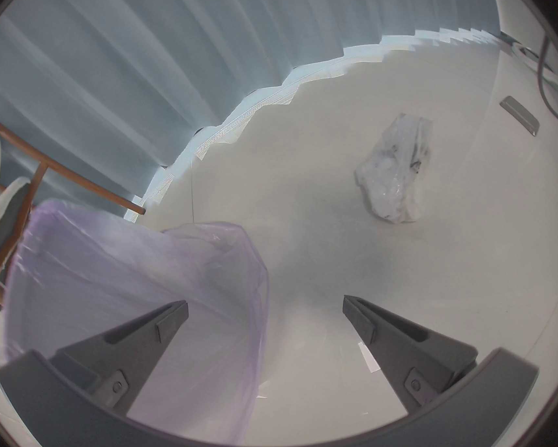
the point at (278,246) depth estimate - 9.8 in
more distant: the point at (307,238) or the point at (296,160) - The point at (296,160)
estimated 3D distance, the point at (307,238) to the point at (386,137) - 6.6 in
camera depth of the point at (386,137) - 6.8 in
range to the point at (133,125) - 12.8 in
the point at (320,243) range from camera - 8.9 in
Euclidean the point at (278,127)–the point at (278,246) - 11.5 in
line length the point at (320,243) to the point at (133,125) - 21.7 in
